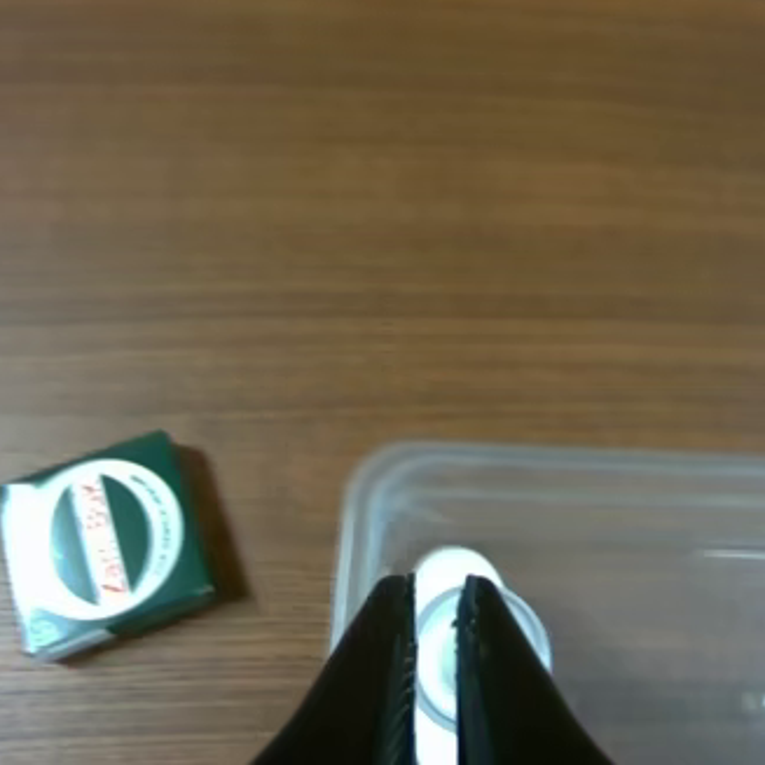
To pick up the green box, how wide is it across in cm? ~6.3 cm
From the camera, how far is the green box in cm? ~26.4 cm
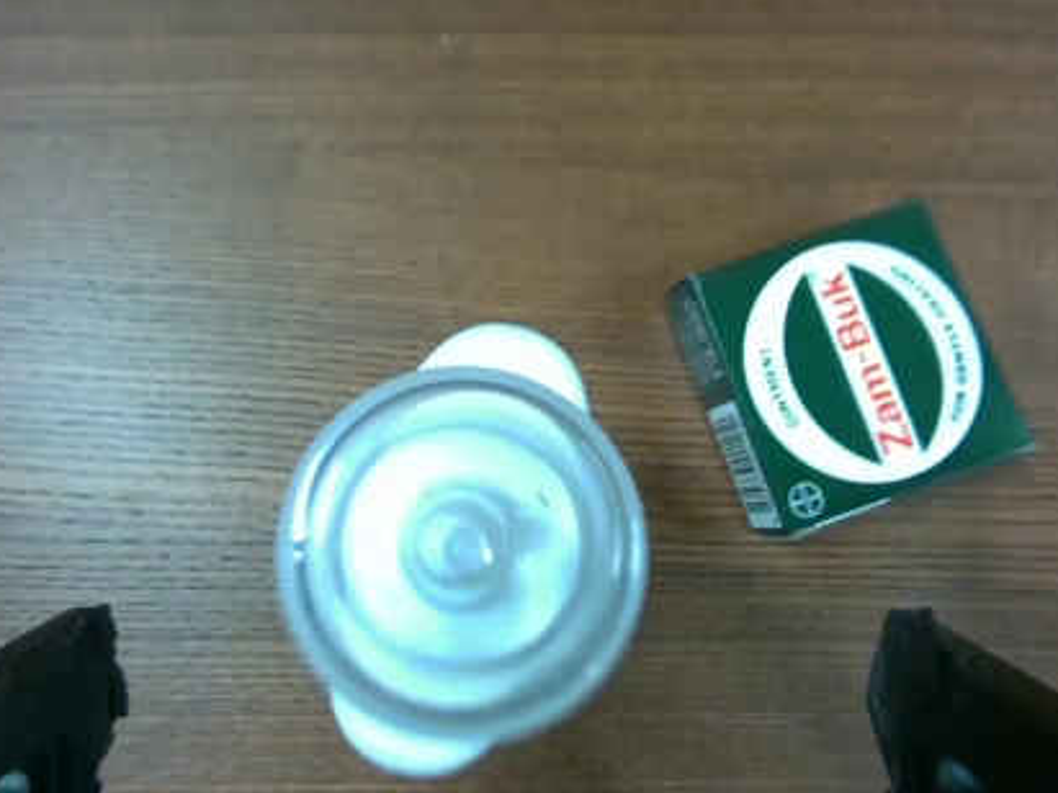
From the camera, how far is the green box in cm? ~18.9 cm
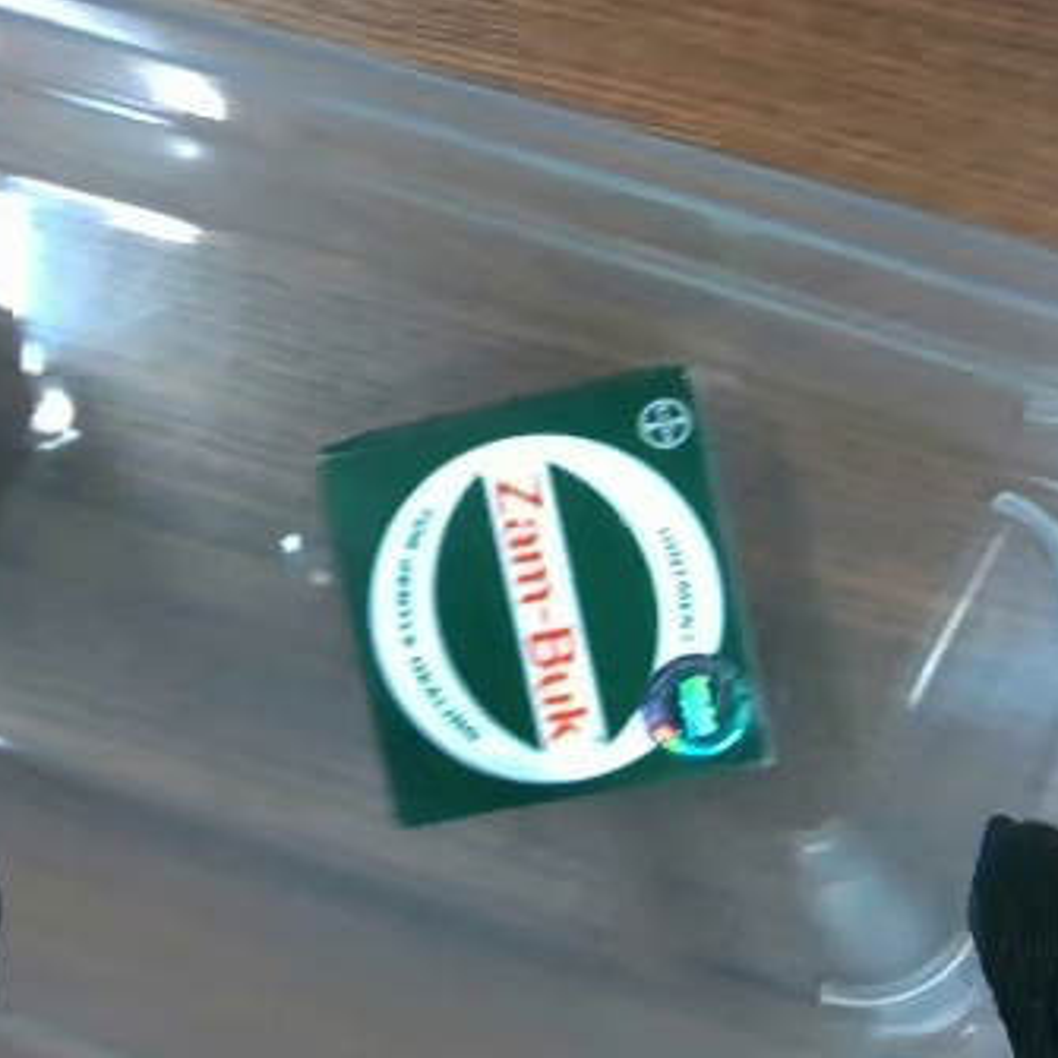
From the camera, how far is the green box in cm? ~16.2 cm
